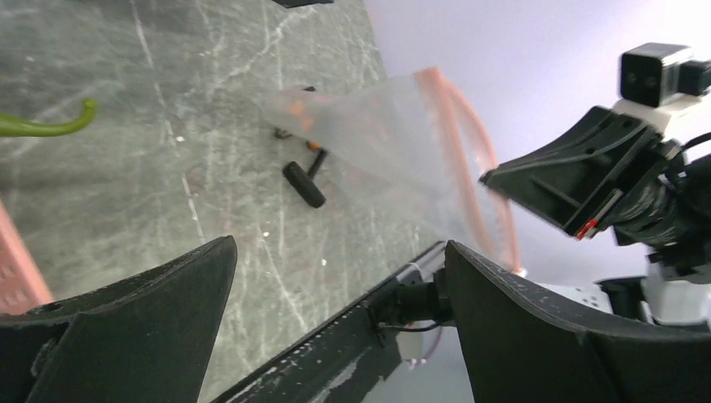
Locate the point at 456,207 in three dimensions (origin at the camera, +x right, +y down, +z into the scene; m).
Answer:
(0.079, 0.003, 0.279)

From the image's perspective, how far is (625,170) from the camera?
0.276 m

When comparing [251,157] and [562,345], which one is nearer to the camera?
[562,345]

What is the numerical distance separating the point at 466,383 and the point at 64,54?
863 millimetres

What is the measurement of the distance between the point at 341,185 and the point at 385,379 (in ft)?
1.016

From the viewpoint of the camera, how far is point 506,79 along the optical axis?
0.752 metres

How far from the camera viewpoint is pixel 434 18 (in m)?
0.811

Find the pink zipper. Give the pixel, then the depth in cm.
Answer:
[458,159], 25.8 cm

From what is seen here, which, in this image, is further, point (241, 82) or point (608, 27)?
point (608, 27)

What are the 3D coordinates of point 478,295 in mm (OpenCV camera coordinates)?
(37, 27, 108)

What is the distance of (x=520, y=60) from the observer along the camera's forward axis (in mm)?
733

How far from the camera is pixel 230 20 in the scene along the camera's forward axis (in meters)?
0.481

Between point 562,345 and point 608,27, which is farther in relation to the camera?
point 608,27

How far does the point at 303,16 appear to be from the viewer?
0.636 m

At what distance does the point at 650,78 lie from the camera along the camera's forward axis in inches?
10.85

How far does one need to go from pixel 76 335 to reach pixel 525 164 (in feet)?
0.954

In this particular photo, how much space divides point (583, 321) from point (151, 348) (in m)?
0.097

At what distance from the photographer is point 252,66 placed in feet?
1.621
